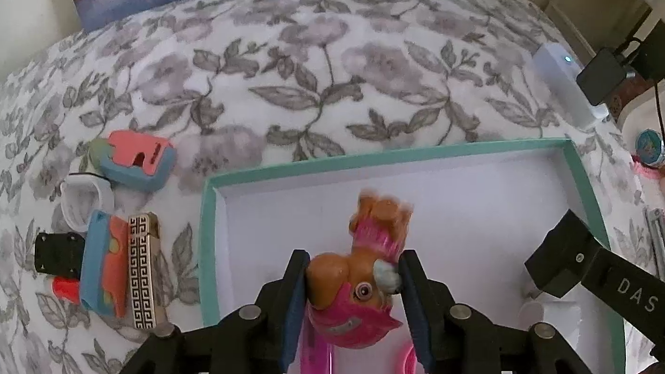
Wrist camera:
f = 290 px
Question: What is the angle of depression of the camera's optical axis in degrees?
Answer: 68°.

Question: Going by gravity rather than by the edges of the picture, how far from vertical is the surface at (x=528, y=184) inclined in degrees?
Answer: 88°.

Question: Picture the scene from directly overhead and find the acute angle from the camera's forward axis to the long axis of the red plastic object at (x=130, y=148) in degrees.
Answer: 79°.

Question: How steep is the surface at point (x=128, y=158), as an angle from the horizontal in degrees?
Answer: 4°.

